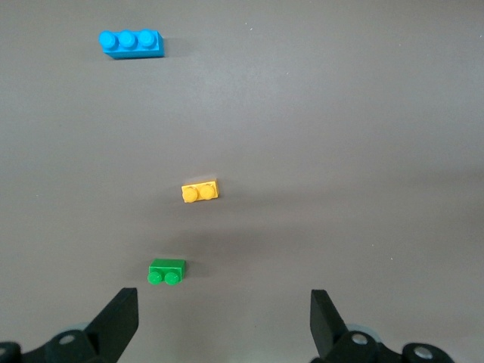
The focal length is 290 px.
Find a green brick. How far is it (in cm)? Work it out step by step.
Pixel: (169, 271)
Edge pixels: (148, 271), (184, 271)
Size in pixels = 184 - 148 = 36 px
Actual size: about 6.6 cm
Depth = focal length * actual size / size in pixels = 290 * 6.6 / 36 = 53.2 cm
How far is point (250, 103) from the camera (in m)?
0.549
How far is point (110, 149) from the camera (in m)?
0.554
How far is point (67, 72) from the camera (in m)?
0.527
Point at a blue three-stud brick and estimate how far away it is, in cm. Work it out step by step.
Pixel: (144, 43)
Edge pixels: (101, 45), (163, 42)
Size in pixels = sqrt((163 - 101)^2 + (45 - 42)^2) = 62 px
Actual size: about 9.9 cm
Depth = focal length * actual size / size in pixels = 290 * 9.9 / 62 = 46.3 cm
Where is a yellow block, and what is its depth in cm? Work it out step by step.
Pixel: (206, 190)
Edge pixels: (182, 195), (217, 188)
Size in pixels = sqrt((217 - 182)^2 + (195 - 188)^2) = 36 px
Actual size: about 6.4 cm
Depth = focal length * actual size / size in pixels = 290 * 6.4 / 36 = 51.6 cm
